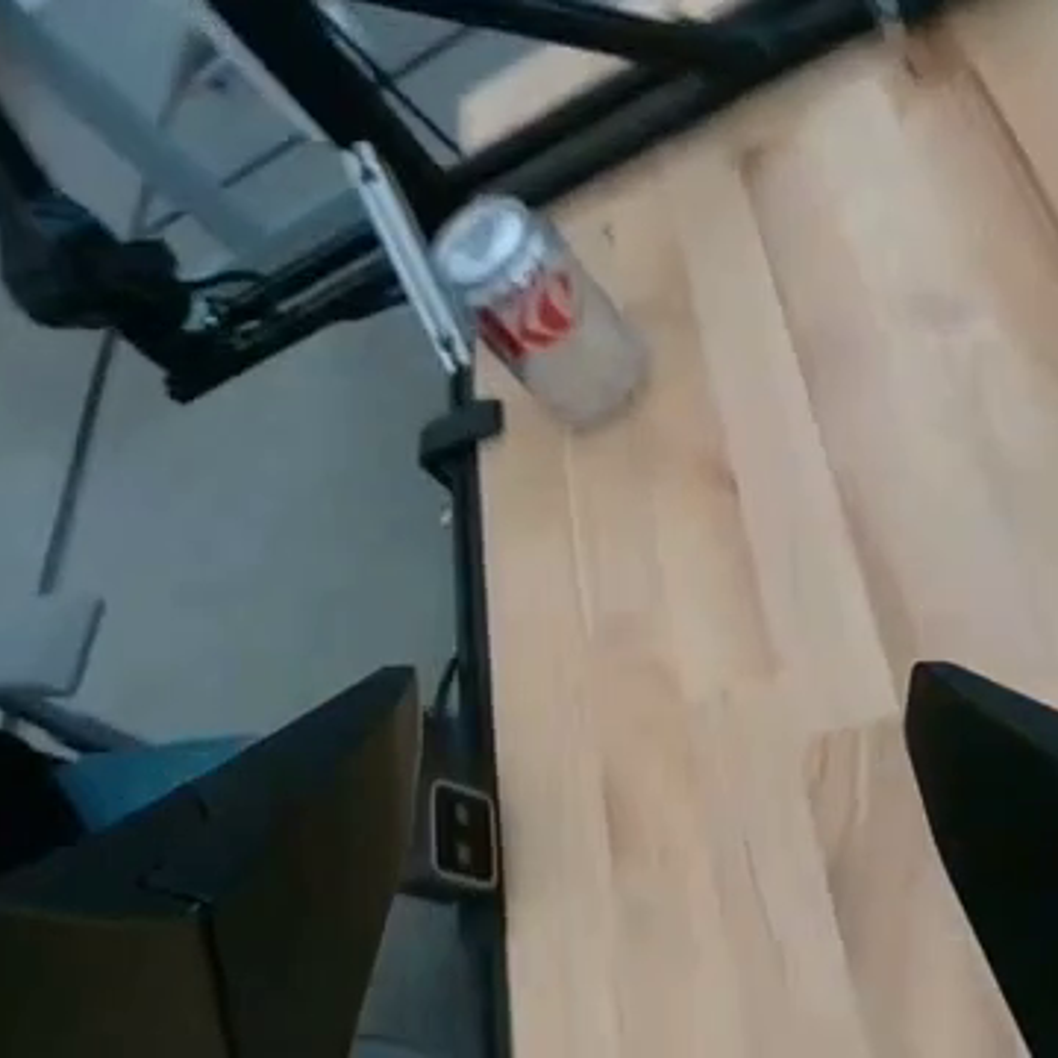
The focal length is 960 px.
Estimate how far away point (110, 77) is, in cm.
224.0
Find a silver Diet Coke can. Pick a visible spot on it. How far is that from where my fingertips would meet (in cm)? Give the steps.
Where the fingertips would meet: pixel (678, 699), depth ~ 10.9 cm
Silver Diet Coke can: pixel (551, 324), depth ~ 47.6 cm
Forward = object depth - fingertip depth = 47.6 - 10.9 = 36.7 cm
Right of the fingertips ~ -2.8 cm
Down from the fingertips ~ -12.4 cm
Straight-line distance = sqrt(forward**2 + right**2 + down**2) = sqrt(36.7**2 + (-2.8)**2 + (-12.4)**2) = 38.8 cm
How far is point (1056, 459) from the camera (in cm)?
40.1
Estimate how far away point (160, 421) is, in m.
2.44
